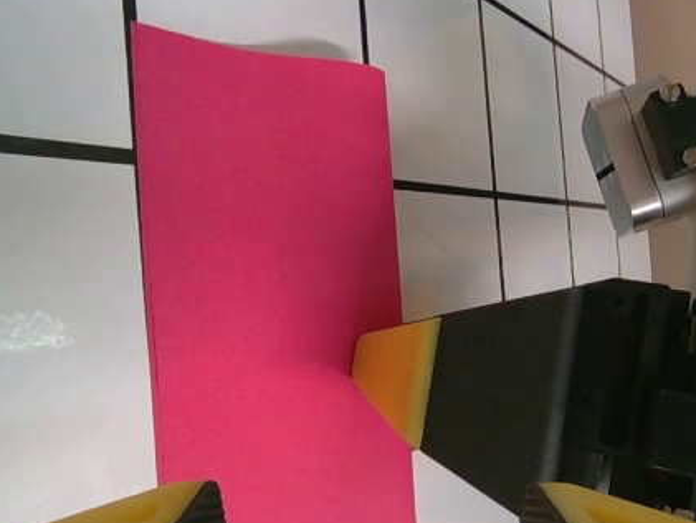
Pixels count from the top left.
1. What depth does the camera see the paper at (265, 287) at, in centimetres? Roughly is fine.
Roughly 19 centimetres.
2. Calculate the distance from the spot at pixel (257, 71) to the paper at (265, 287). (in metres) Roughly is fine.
I'd say 0.06 metres.
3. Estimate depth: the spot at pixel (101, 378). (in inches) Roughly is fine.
Looks like 6 inches.
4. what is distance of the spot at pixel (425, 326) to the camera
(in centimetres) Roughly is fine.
Depth: 17 centimetres.
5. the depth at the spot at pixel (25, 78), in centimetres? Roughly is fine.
I'd say 14 centimetres.
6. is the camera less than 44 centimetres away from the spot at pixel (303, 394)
yes
